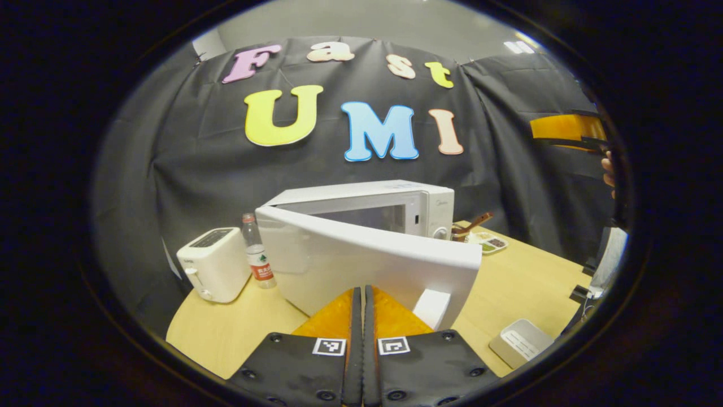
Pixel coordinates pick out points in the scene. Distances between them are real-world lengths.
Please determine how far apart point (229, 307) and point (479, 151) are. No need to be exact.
56 inches.
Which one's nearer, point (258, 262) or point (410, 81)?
Point (258, 262).
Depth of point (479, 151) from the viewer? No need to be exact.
36 inches.
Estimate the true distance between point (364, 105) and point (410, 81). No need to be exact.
16 inches.
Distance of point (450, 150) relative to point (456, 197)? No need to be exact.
12 inches.
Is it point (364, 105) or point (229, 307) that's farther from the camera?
Point (364, 105).
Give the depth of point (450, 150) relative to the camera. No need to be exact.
34 inches.
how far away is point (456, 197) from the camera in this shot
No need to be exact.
34 inches.
